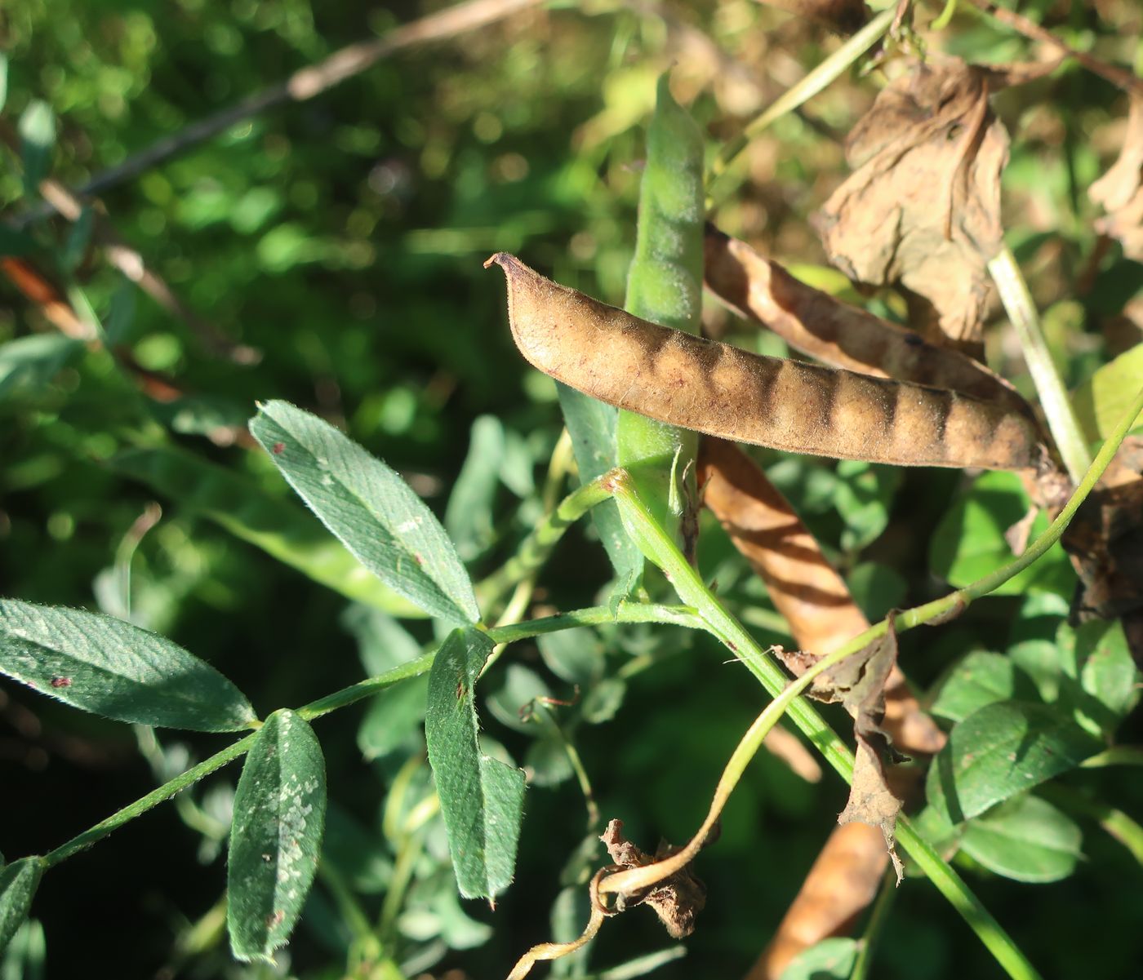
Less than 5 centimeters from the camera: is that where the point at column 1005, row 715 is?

no

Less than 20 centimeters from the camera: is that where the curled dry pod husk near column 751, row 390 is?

yes

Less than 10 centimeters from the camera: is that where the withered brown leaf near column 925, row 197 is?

no

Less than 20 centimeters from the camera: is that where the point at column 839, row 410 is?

yes

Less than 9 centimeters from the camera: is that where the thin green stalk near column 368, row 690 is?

no

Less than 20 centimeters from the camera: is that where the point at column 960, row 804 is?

yes

